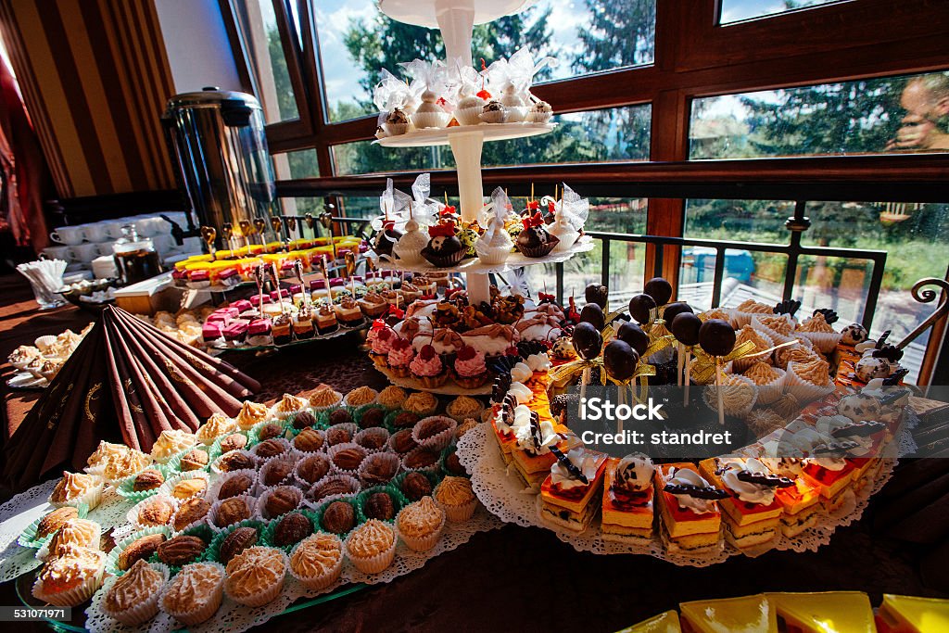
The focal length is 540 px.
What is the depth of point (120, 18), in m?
1.778
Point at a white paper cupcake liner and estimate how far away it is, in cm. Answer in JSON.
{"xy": [73, 592], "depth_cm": 41.8}
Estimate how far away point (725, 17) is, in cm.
85.3
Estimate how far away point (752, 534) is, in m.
0.361
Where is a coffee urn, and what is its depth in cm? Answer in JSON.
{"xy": [221, 159], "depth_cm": 125.0}
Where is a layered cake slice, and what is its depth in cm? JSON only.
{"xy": [747, 500], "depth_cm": 36.1}
